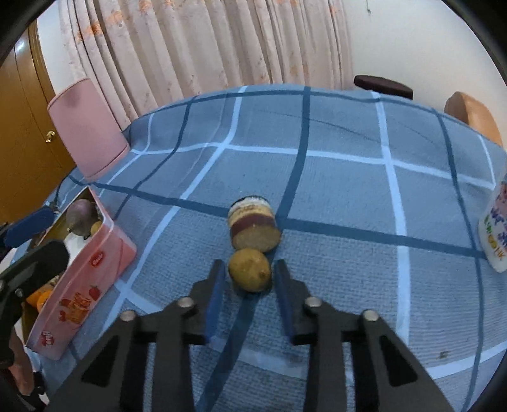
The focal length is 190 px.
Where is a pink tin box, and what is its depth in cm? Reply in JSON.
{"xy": [108, 252], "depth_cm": 13.8}
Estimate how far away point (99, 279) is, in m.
0.14
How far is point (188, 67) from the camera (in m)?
0.82
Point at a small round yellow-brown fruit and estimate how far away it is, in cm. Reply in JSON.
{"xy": [249, 266], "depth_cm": 11.2}
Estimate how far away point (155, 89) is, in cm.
79.2
